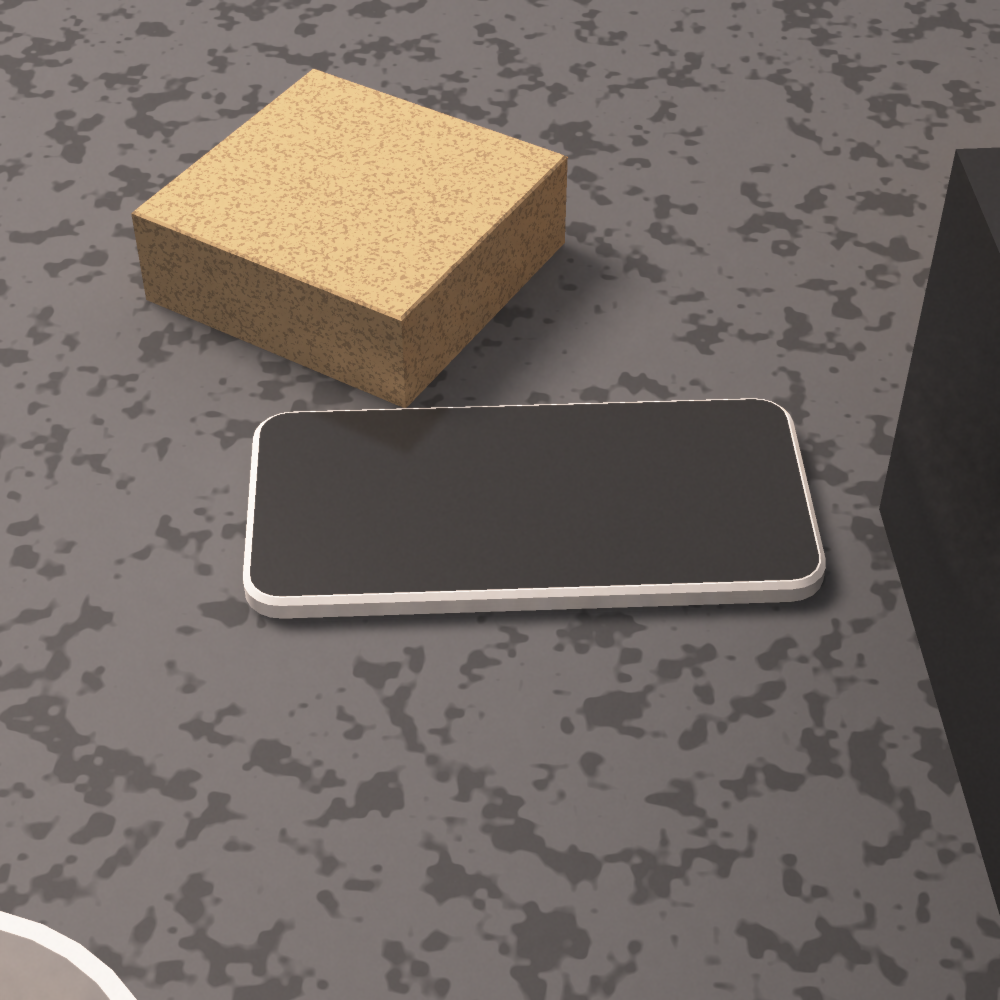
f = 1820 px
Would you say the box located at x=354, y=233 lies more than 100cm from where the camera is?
No
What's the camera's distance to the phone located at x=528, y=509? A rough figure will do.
Roughly 50cm
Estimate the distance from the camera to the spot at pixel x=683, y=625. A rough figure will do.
Roughly 48cm
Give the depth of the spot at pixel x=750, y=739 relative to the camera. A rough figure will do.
Roughly 45cm
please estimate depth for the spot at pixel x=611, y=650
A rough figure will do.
Roughly 47cm
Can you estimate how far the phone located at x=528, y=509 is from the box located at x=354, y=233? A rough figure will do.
Roughly 11cm
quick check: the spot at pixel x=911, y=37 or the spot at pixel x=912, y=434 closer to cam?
The spot at pixel x=912, y=434
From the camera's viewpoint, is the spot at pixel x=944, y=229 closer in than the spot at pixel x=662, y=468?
Yes
